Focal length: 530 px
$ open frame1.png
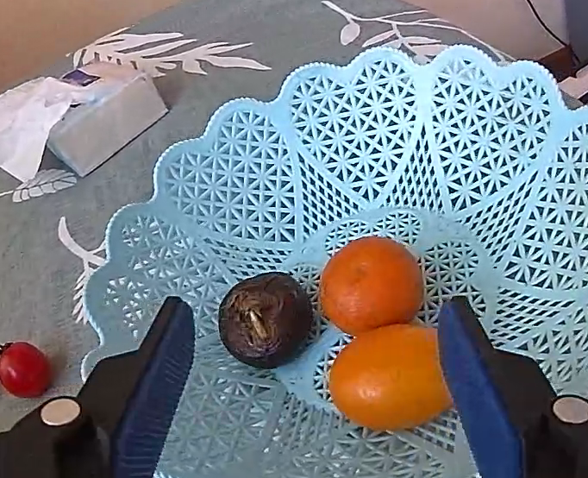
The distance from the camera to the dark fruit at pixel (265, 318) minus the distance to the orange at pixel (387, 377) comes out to 0.04 metres.
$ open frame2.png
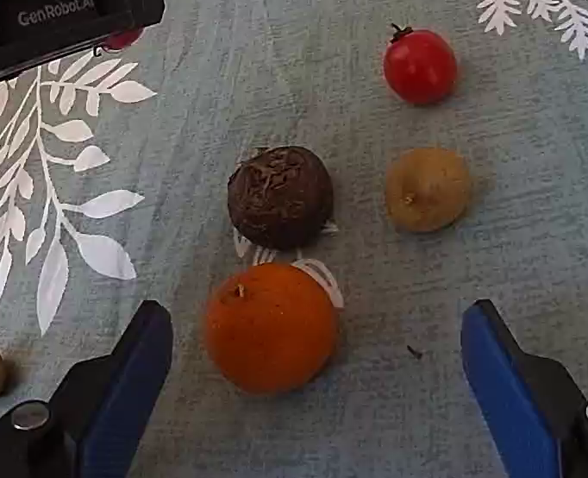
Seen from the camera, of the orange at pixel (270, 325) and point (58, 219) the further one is point (58, 219).
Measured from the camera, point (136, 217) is 0.23 metres away.
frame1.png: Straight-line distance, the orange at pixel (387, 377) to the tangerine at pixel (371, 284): 0.04 metres.
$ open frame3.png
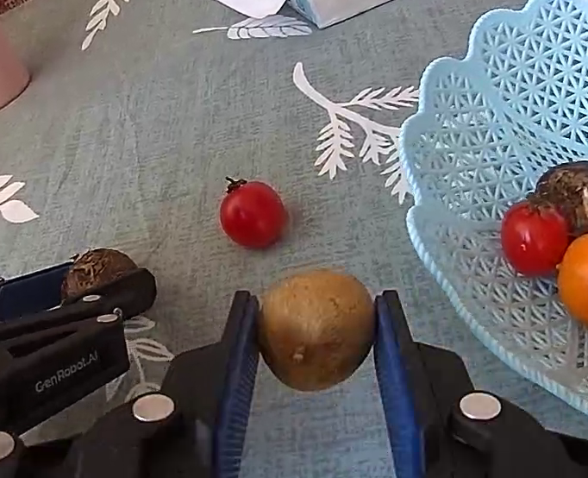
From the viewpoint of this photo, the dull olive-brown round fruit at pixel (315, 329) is 0.11 metres away.
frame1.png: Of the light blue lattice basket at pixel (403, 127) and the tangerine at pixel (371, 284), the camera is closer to the tangerine.
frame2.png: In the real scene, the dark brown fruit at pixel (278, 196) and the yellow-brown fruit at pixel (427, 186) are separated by 0.05 metres, point to point.
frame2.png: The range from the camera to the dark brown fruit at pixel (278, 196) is 0.18 metres.
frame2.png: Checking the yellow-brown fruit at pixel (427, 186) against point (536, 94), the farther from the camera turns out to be point (536, 94).
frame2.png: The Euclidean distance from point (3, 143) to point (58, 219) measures 0.13 metres.
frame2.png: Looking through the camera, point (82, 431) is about 0.08 metres away.
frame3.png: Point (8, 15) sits 0.57 metres from the camera.
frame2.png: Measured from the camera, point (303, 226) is 0.18 metres away.
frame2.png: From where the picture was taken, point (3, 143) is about 0.33 metres away.
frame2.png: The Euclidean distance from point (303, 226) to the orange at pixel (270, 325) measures 0.05 metres.
